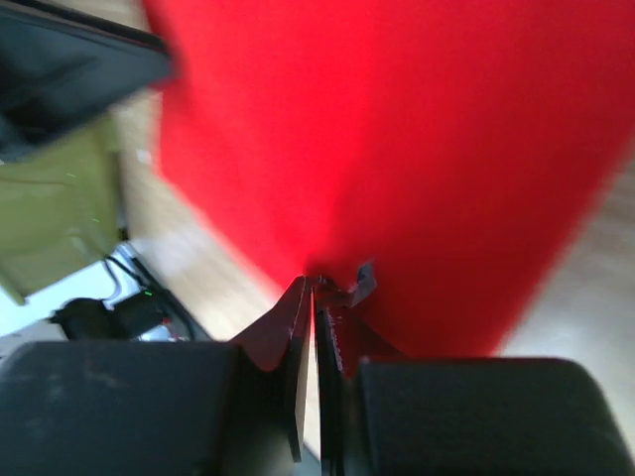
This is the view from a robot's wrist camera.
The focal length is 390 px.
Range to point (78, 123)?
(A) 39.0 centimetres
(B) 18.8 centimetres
(B)
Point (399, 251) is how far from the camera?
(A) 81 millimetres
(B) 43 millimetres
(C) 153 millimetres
(C)
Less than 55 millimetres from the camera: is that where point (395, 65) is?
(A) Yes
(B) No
(B)
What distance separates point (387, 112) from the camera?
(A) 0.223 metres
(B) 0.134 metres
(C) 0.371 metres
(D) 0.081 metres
(B)
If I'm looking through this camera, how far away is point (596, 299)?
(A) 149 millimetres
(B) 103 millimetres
(B)
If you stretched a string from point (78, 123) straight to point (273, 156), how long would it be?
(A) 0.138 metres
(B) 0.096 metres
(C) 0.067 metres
(B)
